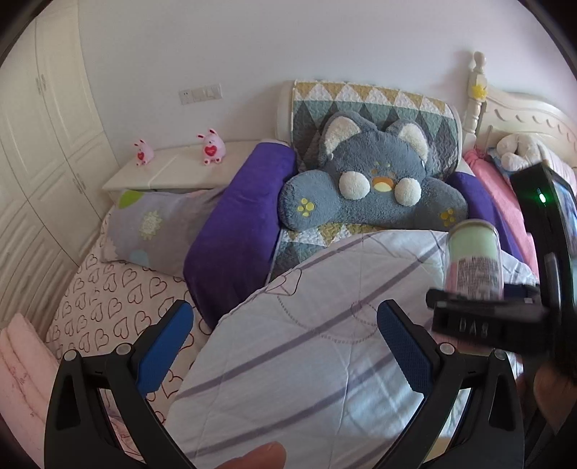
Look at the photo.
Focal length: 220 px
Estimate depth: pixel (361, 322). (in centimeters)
Close to 18.9 cm.
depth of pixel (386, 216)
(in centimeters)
Estimated at 66.8 cm.
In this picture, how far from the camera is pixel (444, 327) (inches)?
The camera is 3.9 in from pixel (444, 327).
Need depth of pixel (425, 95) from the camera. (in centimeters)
I'd say 65.7 cm.
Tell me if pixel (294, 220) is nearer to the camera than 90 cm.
yes
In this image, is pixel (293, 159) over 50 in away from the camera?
no
